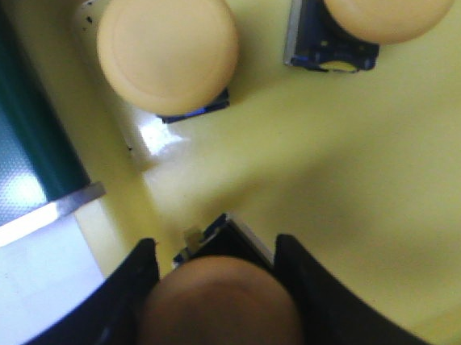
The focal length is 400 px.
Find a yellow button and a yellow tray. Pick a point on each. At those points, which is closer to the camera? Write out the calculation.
Yellow button: at (167, 38), depth ≈ 10.6 cm
Yellow tray: at (356, 164), depth ≈ 18.6 cm
Comparison: 10.6 < 18.6
Closer: yellow button
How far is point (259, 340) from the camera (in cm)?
8.2
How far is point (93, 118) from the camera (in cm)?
16.6
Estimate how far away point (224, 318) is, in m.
0.084
